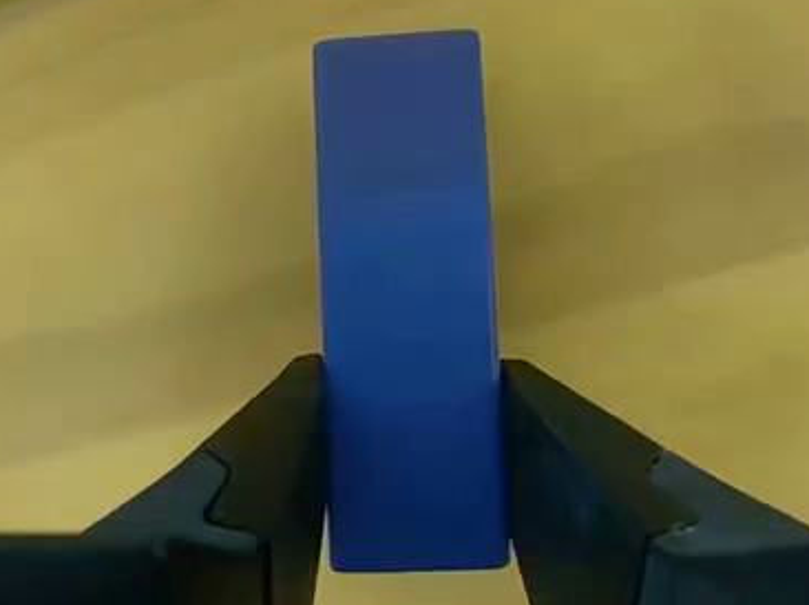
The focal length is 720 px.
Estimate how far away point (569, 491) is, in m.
0.076
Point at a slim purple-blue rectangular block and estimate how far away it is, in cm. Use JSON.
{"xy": [416, 506], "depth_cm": 9.3}
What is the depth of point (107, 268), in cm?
12.9
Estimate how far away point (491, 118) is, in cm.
11.5
